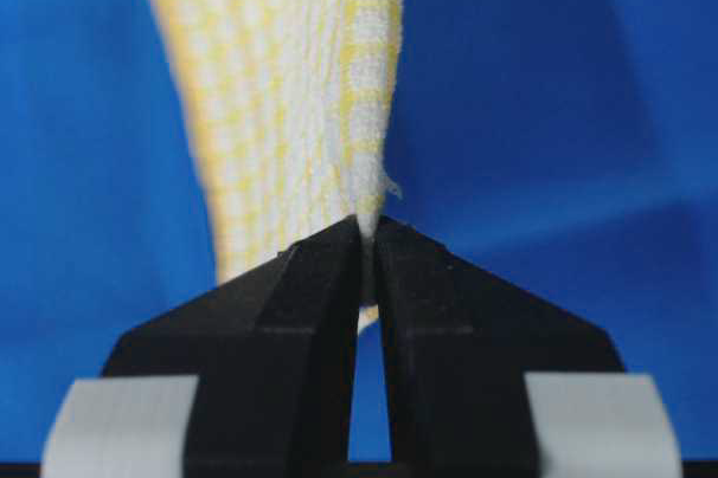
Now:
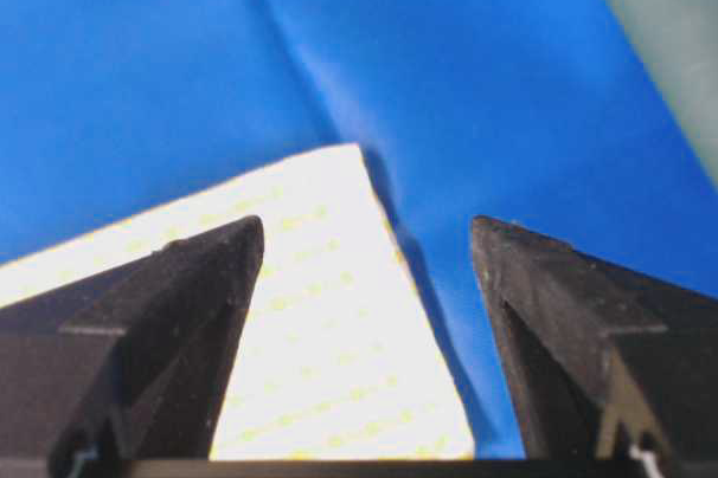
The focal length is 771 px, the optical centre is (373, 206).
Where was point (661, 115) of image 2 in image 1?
out of view
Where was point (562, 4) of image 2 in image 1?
out of view
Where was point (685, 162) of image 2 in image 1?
out of view
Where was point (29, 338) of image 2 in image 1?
on the gripper
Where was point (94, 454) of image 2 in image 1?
on the gripper
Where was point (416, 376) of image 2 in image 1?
out of view
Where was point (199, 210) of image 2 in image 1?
out of view
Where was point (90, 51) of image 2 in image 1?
out of view
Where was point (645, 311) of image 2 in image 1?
on the gripper
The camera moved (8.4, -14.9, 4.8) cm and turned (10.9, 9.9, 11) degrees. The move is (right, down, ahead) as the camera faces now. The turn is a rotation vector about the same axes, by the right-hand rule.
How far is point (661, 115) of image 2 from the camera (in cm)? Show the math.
Match in image 1: out of view, so can't triangulate
Depth by eye: about 30.8 cm
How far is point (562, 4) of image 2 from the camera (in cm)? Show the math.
Match in image 1: out of view, so can't triangulate
Depth by eye: about 32.4 cm
